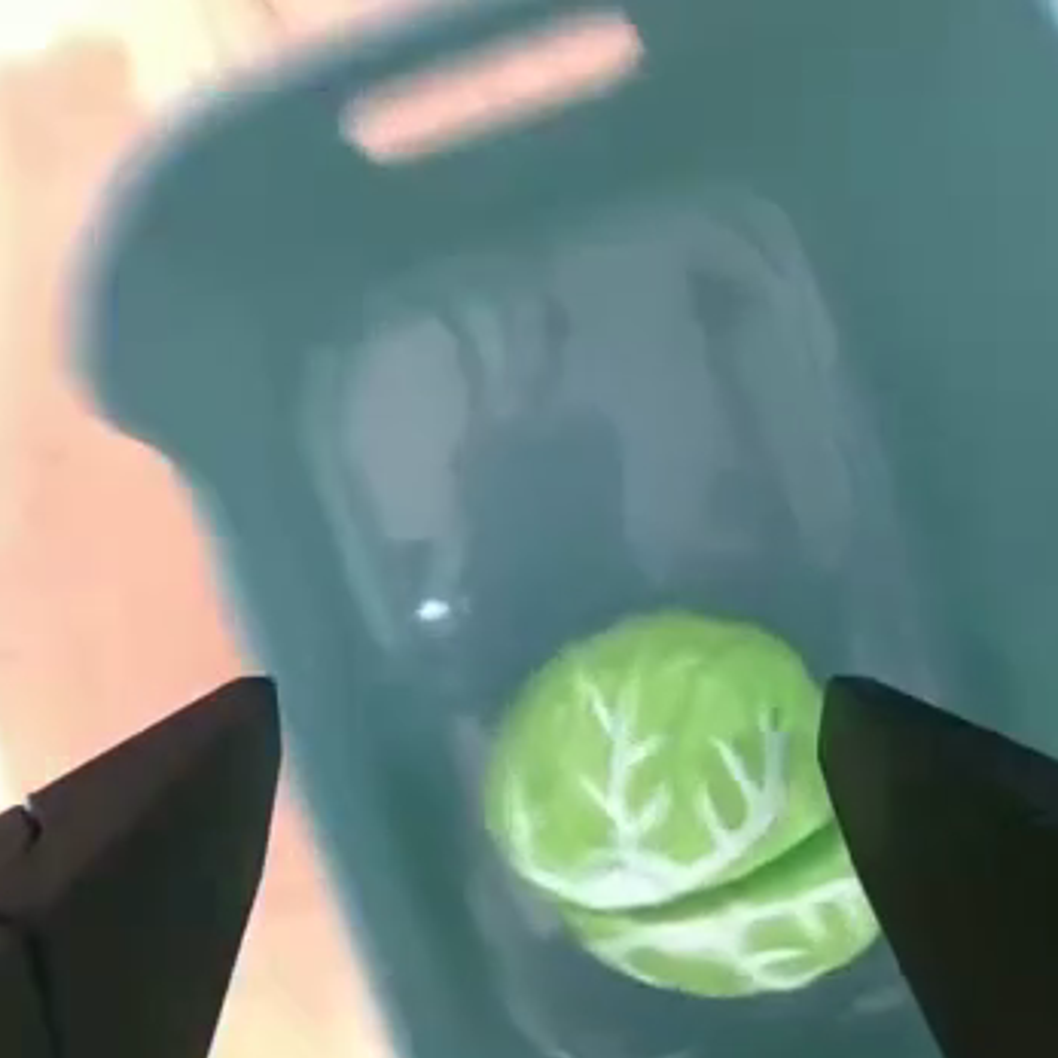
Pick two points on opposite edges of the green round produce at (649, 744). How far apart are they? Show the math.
True span: about 3.6 cm
Opposite edges: (614, 627), (695, 895)
Span in pixels = sqrt((695 - 614)^2 + (895 - 627)^2) = 280 px
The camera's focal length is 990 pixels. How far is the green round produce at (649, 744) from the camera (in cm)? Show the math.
Depth = focal length * true span / span in pixels = 990 * 3.6 / 280 = 12.7 cm
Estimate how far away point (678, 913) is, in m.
0.125
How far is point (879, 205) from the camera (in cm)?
13.5
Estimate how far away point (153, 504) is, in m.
0.159
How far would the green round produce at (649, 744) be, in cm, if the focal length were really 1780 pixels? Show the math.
Depth = focal length * true span / span in pixels = 1780 * 3.6 / 280 = 22.9 cm
